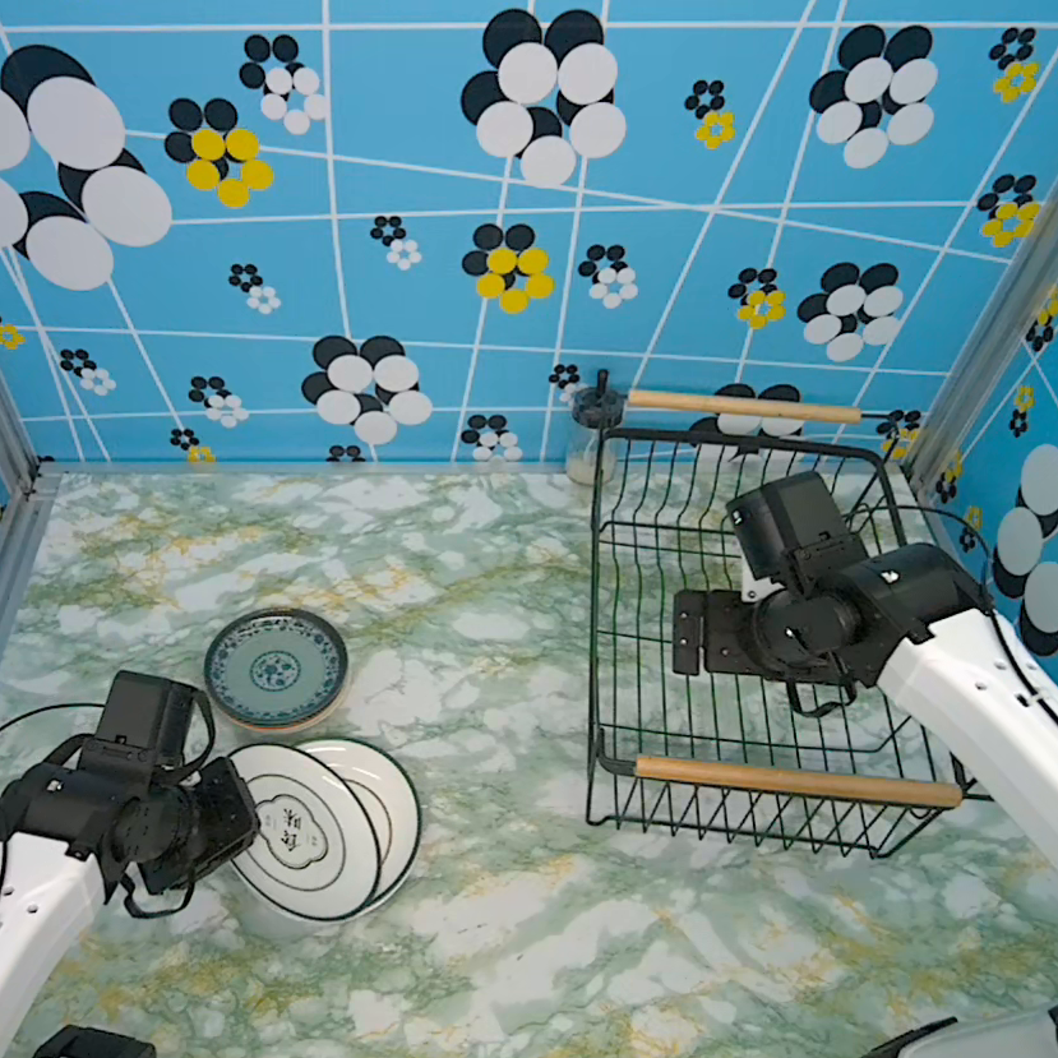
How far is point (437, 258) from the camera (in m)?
1.04
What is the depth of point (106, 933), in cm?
86.2
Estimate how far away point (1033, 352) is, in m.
1.05
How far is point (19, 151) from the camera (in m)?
0.94
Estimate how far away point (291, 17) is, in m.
0.85
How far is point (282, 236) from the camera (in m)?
1.02
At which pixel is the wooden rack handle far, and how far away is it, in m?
(726, 405), 1.015 m
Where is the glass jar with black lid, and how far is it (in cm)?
(596, 410), 115.6 cm
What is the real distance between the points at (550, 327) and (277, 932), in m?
0.72
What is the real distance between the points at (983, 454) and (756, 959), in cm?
70.0
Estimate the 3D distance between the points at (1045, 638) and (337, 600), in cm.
78.7
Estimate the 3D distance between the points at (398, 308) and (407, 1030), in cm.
74.8
